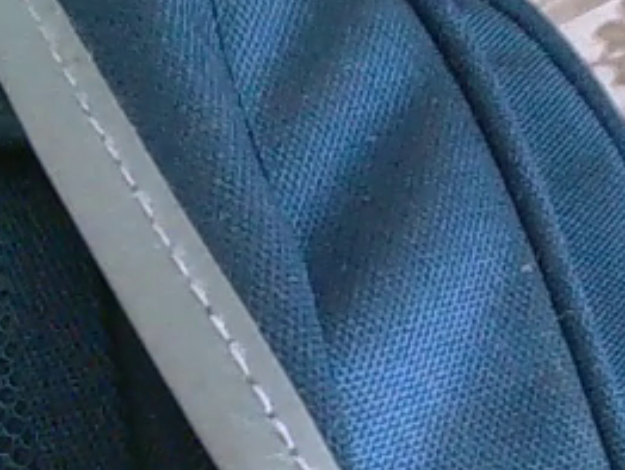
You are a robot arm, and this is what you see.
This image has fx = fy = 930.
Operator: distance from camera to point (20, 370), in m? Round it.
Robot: 0.09 m
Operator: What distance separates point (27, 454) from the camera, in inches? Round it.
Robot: 4 in
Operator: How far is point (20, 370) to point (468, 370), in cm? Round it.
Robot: 5 cm
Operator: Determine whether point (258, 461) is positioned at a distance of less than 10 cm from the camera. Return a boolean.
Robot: true
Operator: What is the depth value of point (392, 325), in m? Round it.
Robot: 0.10 m
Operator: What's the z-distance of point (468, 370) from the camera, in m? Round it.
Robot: 0.11 m
